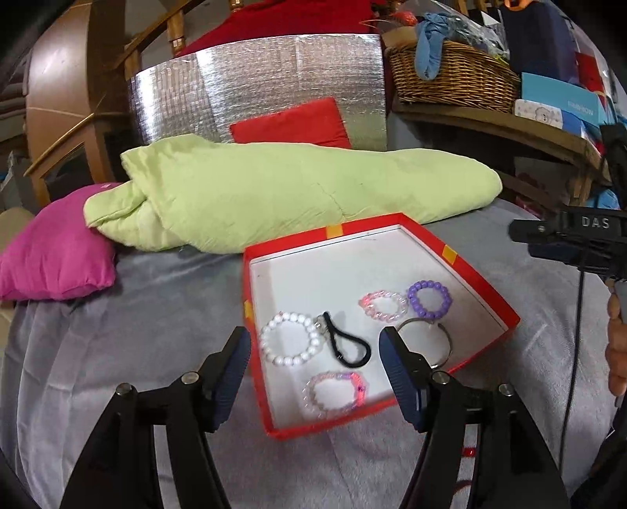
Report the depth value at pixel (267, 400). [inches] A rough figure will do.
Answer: Approx. 7 in.
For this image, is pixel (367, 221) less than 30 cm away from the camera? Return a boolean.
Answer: False
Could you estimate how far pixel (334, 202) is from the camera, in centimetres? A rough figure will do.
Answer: Approx. 37 cm.
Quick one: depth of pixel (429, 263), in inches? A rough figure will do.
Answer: Approx. 12 in.
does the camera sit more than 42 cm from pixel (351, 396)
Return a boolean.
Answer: False
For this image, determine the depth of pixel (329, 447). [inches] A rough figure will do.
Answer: Approx. 6 in.
